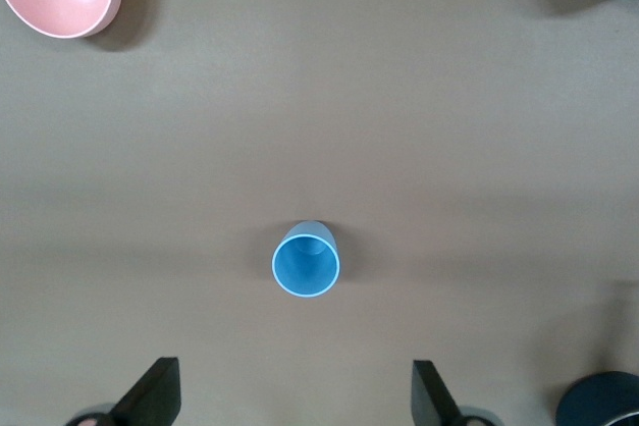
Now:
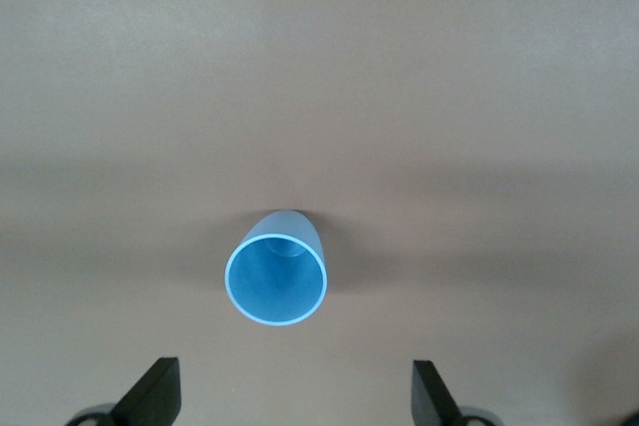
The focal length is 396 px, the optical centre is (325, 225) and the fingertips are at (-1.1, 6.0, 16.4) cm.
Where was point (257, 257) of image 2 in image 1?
[290, 254]
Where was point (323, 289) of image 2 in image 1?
[336, 274]
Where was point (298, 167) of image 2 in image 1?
[320, 190]
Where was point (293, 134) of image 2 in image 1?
[317, 167]
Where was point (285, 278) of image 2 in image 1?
[310, 269]
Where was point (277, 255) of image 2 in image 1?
[304, 253]
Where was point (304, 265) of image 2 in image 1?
[323, 259]
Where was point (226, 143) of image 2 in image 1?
[269, 173]
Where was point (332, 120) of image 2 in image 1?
[347, 157]
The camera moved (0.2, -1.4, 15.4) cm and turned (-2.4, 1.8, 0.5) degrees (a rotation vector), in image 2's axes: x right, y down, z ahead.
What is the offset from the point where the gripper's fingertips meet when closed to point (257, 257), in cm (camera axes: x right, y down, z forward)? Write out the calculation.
Match in image 1: (290, 254)
Lens distortion: small
Corrected for the turn = (290, 254) rotated by (2.4, -1.8, -0.5) degrees = (278, 238)
Parallax in x = 278 - 257 = 21 px
Pixels from centre = 278 - 325 = -47 px
Depth = (focal length · move right - pixels from centre · move ahead) / parallax = (396 · 0.2 - (-47) · 15.4) / 21 = (79.2 - (-723.8)) / 21 = 803 / 21 = 38.2 cm
Right of the camera = (x - centre x) · depth / focal length = (257 - 325) · 38.2 / 396 = -6.6 cm
Down from the camera = (y - centre y) · depth / focal length = (257 - 225) · 38.2 / 396 = 3.1 cm
Offset = (right, down, depth) - fingertips = (-6.6, 3.1, 38.2) - (-1.1, 6.0, 16.4) = (-5.5, -2.9, 21.8) cm
Between the fingers? no
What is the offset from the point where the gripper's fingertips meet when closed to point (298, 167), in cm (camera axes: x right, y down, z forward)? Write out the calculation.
Match in image 1: (320, 190)
Lens distortion: small
Corrected for the turn = (320, 190) rotated by (2.4, -1.8, -0.5) degrees = (307, 173)
Parallax in x = 307 - 298 = 9 px, too small to triangulate
Depth ≈ 37.9 cm
Right of the camera = (x - centre x) · depth / focal length = (298 - 325) · 37.9 / 396 = -2.6 cm
Down from the camera = (y - centre y) · depth / focal length = (167 - 225) · 37.9 / 396 = -5.6 cm
Offset = (right, down, depth) - fingertips = (-2.6, -5.6, 37.9) - (-1.1, 6.0, 16.4) = (-1.5, -11.6, 21.5) cm
Between the fingers? no
